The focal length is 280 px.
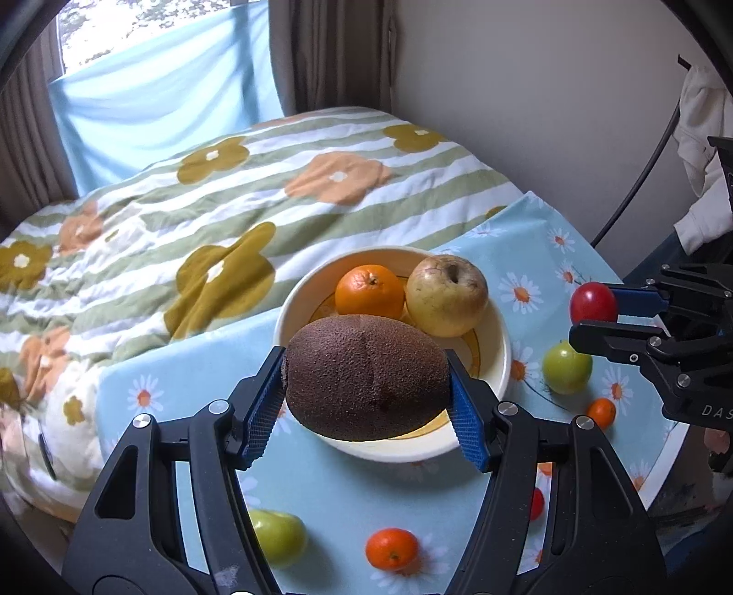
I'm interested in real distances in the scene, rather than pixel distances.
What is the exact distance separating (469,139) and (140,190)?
120.4 centimetres

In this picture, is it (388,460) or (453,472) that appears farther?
(453,472)

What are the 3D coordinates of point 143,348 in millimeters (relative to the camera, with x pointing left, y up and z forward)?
(430, -133, 411)

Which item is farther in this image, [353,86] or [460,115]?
[353,86]

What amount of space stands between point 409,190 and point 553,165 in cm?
50.5

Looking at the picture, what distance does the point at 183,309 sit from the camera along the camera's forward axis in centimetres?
47.1

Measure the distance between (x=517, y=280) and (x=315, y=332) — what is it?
291 mm

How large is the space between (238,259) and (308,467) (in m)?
0.428

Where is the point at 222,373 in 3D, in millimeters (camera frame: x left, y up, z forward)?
(131, -87, 227)

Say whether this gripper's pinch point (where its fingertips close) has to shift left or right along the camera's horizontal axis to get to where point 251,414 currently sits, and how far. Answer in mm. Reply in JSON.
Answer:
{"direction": "left", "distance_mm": 33}

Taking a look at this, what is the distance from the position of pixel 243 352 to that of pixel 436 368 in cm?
20.7

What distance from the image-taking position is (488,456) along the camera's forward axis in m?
0.059

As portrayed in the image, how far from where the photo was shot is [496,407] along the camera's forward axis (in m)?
0.073

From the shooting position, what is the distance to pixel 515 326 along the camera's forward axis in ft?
0.875

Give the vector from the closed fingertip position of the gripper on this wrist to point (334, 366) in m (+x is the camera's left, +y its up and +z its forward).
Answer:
(0.009, 0.007, -0.045)

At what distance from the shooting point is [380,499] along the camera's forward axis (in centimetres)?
16.9

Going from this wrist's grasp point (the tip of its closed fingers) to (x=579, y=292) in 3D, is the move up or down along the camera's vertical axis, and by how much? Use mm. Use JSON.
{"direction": "up", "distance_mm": 28}

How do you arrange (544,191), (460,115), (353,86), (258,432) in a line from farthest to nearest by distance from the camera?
1. (353,86)
2. (460,115)
3. (544,191)
4. (258,432)

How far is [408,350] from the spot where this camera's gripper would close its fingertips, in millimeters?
43

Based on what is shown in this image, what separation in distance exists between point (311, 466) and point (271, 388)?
14.6 cm

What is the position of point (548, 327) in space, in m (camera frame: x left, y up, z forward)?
(-0.206, -0.054, 0.265)

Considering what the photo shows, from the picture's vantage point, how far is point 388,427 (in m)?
0.083

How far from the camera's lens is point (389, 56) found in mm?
1022

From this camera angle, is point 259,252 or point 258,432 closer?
point 258,432

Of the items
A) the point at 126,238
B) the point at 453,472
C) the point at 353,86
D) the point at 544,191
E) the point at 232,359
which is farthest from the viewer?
the point at 353,86

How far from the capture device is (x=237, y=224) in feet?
2.006

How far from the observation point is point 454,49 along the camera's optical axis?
0.762m
